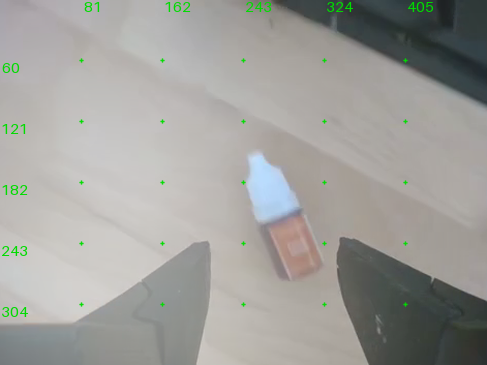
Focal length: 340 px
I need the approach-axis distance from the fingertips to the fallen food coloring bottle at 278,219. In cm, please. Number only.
1.6
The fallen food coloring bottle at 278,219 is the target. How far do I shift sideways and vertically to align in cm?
right: 0.4 and up: 0.3
